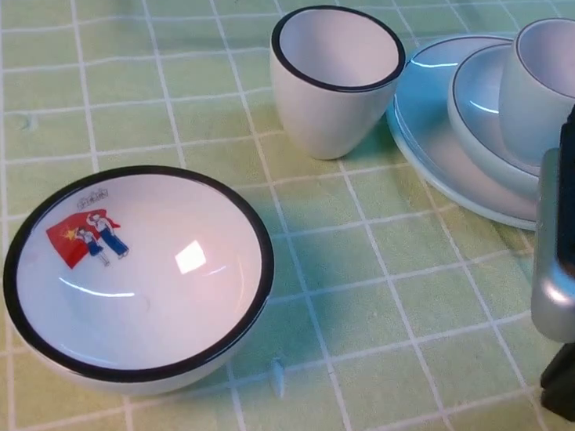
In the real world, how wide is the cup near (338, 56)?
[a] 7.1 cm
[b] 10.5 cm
[a]
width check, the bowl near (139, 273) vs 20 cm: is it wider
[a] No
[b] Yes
[a]
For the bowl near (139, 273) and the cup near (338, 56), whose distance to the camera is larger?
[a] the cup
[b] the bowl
[a]
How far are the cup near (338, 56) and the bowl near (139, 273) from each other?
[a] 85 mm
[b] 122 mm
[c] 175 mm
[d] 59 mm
[c]
